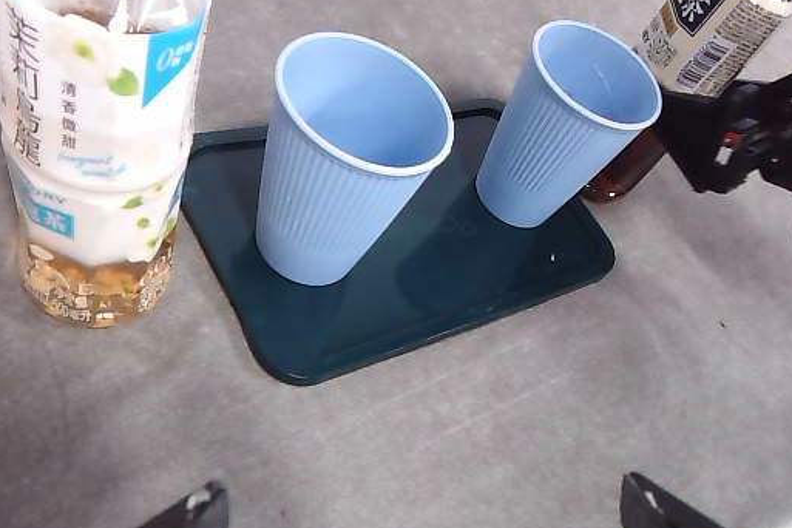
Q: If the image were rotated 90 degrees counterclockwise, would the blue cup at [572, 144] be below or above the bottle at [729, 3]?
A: below
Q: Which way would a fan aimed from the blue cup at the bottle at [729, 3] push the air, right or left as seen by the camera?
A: right
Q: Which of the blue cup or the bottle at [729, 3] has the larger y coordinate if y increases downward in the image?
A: the blue cup
